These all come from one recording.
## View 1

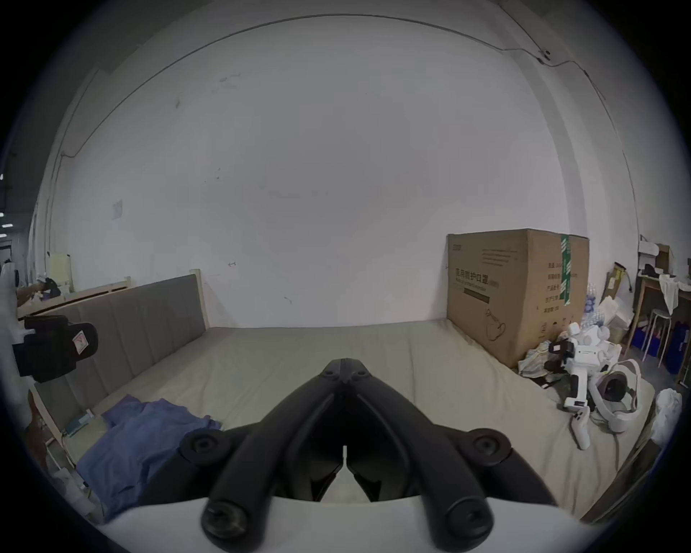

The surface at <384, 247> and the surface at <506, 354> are 0.77 metres apart.
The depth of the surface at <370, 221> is 1.05 metres.
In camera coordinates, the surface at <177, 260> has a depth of 1.06 metres.
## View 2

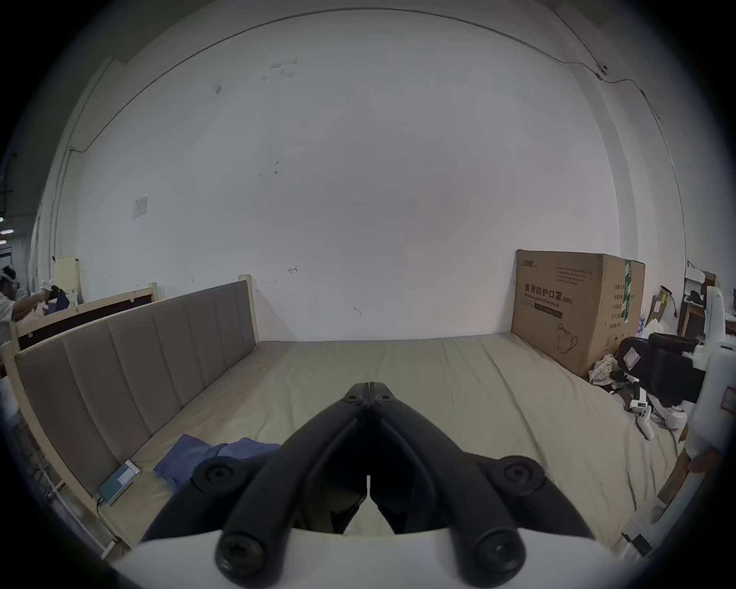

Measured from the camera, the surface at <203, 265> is 1.06 metres away.
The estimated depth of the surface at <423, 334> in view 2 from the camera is 1.14 metres.
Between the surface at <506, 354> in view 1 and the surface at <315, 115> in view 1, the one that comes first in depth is the surface at <506, 354> in view 1.
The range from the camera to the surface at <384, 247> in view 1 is 1.07 metres.
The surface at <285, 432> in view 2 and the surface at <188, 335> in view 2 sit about 0.47 metres from each other.
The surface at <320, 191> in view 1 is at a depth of 1.02 metres.
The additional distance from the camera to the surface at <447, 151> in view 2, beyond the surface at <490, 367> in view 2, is 0.19 metres.
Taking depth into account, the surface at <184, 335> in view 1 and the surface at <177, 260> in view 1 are 0.54 metres apart.
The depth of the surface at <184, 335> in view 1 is 0.86 metres.
